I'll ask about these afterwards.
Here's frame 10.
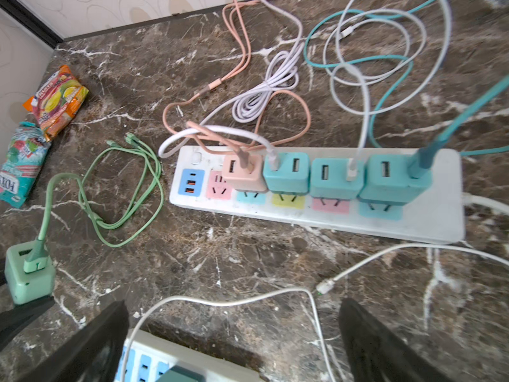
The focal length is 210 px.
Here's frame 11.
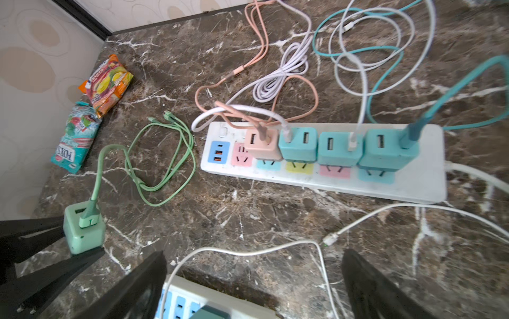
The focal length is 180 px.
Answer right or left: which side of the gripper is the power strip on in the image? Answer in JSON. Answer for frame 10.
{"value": "right"}

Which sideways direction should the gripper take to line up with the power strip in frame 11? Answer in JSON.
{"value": "right"}

